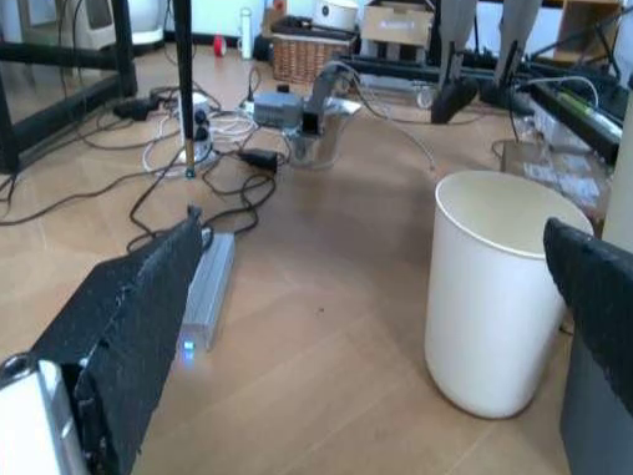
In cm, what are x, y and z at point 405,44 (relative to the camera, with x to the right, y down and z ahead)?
(45.5, -73.7, 201.9)

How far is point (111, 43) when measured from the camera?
219.4 cm

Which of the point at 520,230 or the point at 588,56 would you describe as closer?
the point at 520,230

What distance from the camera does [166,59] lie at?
244.5cm

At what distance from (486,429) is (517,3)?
985mm

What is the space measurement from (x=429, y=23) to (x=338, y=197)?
113.2cm

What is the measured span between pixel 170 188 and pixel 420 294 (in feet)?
2.492

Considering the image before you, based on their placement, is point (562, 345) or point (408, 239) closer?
point (562, 345)

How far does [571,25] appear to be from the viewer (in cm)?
214.2

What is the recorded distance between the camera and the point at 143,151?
1391 mm

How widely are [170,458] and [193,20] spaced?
2594 mm

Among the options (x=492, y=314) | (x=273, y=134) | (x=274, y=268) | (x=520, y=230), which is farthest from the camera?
(x=273, y=134)

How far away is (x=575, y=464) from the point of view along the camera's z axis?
0.577 m

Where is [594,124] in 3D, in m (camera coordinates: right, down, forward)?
(0.946, -0.288, 1.322)

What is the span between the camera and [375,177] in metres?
1.335

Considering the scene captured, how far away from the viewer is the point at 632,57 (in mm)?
1954

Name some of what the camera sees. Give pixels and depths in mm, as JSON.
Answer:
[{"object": "cream bin", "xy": [501, 283], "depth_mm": 536}]

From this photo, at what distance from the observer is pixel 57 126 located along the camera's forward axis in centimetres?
140.4
